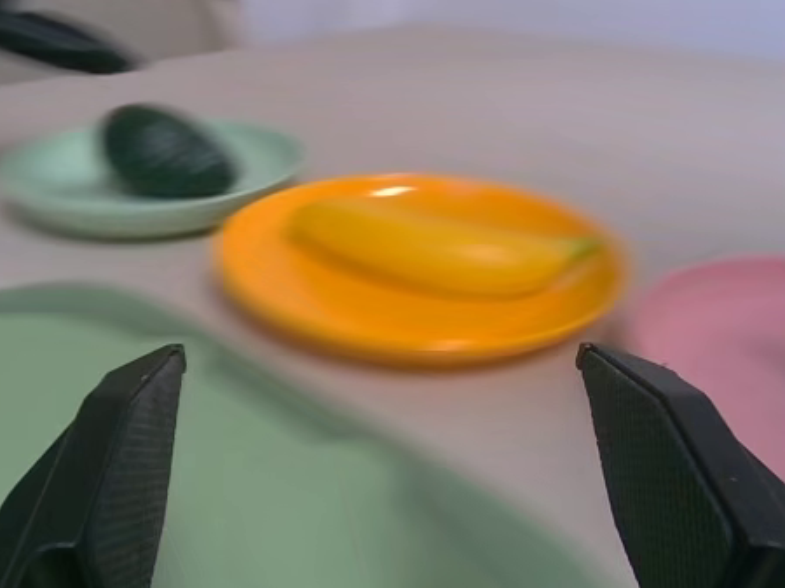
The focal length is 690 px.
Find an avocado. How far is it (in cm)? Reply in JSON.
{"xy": [157, 152], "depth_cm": 39.1}
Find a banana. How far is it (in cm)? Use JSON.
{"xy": [436, 253], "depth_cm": 32.0}
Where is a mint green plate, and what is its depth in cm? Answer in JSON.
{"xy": [321, 545], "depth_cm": 20.1}
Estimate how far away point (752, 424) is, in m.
0.238
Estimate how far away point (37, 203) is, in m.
0.379
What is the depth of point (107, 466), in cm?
8.8
